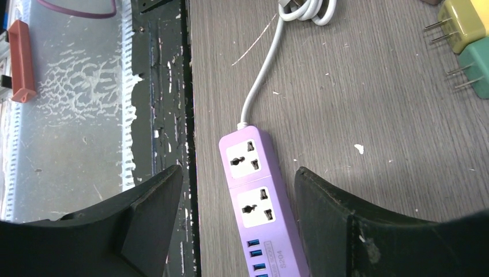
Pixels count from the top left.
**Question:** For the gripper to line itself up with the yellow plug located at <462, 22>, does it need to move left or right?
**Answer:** right

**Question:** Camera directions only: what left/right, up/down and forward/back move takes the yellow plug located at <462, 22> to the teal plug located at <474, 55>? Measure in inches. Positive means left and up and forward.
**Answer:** [-0.2, -1.0, -0.2]

